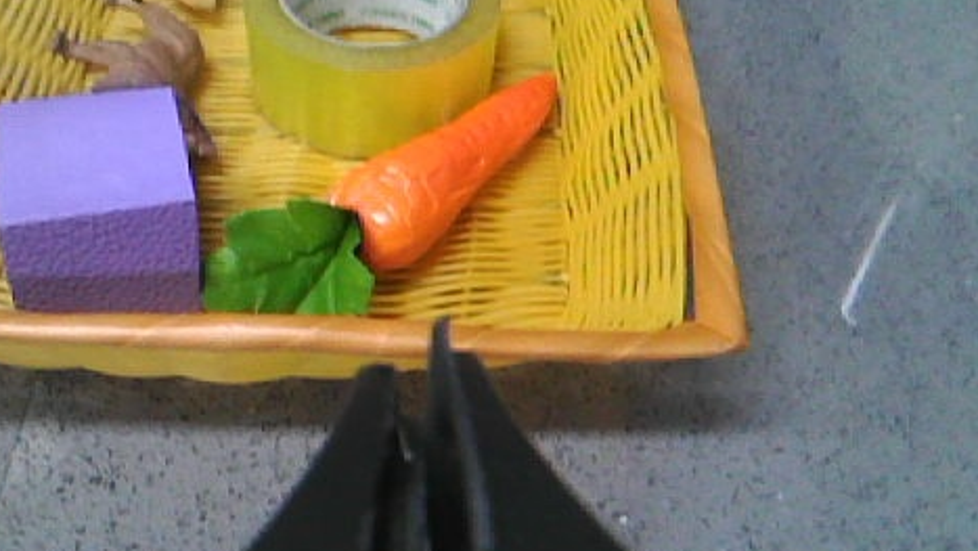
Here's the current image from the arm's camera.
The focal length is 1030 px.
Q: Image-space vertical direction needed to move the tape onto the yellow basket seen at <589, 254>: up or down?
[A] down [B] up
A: [A] down
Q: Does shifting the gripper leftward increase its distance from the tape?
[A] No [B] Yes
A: [A] No
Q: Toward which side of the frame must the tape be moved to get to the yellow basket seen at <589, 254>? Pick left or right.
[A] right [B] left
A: [A] right
